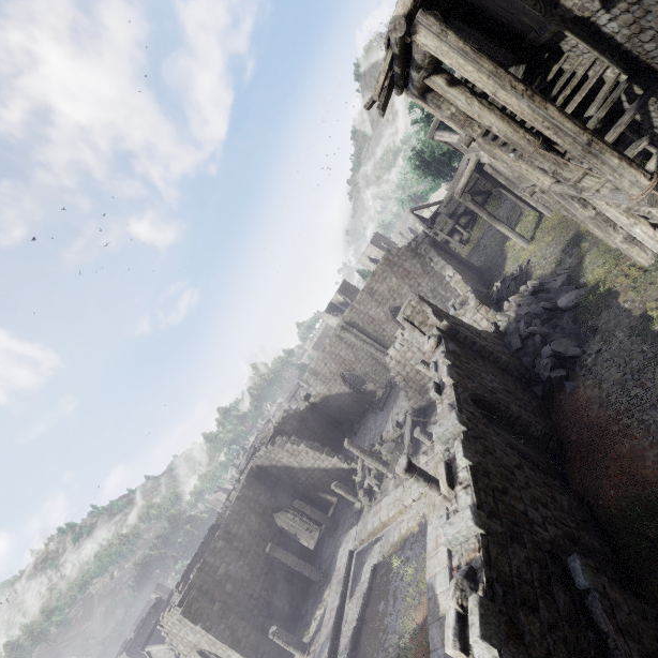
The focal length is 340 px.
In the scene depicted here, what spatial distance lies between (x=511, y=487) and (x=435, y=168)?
51951mm

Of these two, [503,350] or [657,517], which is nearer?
[657,517]

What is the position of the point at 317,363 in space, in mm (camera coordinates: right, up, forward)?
(-1059, -3360, 32884)

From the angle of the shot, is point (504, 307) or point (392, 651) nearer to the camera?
point (392, 651)

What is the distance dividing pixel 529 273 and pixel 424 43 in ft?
51.4

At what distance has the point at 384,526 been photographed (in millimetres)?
17508

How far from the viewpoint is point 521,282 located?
18834mm

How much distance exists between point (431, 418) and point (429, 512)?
6.31 metres

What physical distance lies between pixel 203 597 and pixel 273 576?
184 inches

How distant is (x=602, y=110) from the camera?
7713 mm

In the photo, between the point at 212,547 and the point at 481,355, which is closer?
the point at 481,355

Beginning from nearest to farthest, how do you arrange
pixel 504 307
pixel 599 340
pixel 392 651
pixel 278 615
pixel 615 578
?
1. pixel 615 578
2. pixel 599 340
3. pixel 392 651
4. pixel 504 307
5. pixel 278 615

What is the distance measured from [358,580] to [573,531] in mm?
14004

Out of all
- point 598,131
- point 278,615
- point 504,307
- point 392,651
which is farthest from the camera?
point 278,615

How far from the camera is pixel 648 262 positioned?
424 inches

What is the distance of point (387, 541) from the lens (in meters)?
17.0

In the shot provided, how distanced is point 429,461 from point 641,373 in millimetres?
10431

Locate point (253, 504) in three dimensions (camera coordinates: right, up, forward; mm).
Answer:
(-5466, -12728, 24648)

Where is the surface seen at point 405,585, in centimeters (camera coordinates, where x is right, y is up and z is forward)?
(311, -1039, 1379)

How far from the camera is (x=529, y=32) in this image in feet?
28.3

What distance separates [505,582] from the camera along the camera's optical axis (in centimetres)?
510

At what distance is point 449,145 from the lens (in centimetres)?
2079

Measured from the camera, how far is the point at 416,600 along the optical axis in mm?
12678
